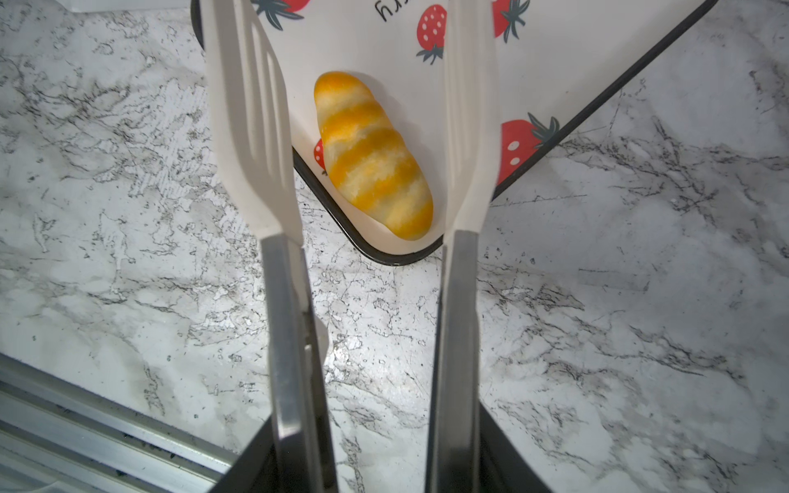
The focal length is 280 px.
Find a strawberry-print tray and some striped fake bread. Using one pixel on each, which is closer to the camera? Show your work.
Strawberry-print tray: at (573, 48), depth ≈ 22.1 cm
Striped fake bread: at (374, 170), depth ≈ 18.6 cm
Depths: 18.6 < 22.1
Closer: striped fake bread
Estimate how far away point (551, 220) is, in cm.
22.5
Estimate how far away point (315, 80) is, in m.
0.223
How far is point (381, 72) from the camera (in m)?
0.223
